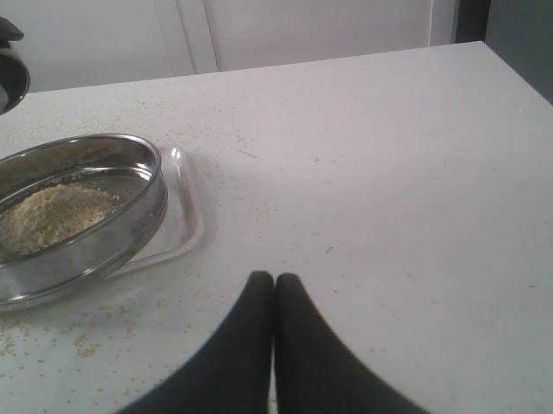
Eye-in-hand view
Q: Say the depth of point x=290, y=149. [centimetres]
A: The camera is 48.4cm from point x=290, y=149.
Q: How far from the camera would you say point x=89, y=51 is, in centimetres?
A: Point x=89, y=51 sits about 99.8cm away.
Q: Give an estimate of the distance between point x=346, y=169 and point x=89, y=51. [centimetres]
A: Estimated: 82.0cm.
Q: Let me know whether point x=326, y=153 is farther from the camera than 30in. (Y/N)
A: N
